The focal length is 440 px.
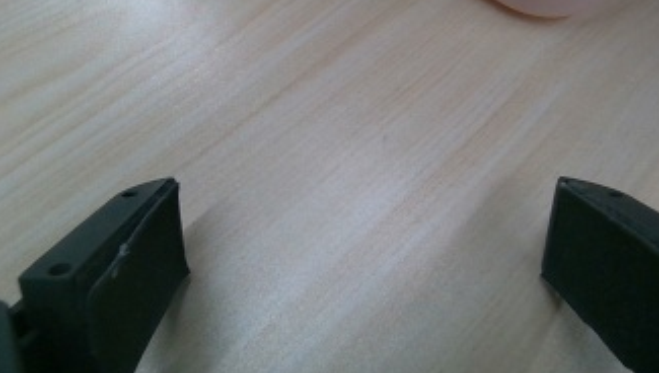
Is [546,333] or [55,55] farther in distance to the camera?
[55,55]

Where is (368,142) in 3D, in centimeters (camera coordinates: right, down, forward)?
(1.2, -1.3, 13.5)

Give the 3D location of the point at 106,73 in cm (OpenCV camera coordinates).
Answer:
(-7.4, -3.7, 14.3)

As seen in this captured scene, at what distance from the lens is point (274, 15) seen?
157mm

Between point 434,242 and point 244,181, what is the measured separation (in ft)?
0.186

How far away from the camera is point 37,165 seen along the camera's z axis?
0.420 ft

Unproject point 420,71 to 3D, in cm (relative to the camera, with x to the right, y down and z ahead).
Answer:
(3.1, -3.9, 14.8)

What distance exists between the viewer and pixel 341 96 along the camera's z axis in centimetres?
14.3

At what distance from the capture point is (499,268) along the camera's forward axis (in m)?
0.120

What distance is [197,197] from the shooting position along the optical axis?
12.6 cm

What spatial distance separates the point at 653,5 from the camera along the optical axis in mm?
166

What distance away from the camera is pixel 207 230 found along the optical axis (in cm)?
12.2

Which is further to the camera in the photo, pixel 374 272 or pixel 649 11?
pixel 649 11

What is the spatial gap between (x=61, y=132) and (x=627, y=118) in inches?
7.08

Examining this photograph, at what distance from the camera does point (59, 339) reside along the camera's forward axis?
0.061 metres

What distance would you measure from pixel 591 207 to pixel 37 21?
7.04 inches

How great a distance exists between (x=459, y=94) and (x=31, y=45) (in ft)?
0.481

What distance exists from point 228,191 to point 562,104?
11.1cm

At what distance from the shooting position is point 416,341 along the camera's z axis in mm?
112

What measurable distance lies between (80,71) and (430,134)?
0.383 feet

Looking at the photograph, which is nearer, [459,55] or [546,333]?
[546,333]
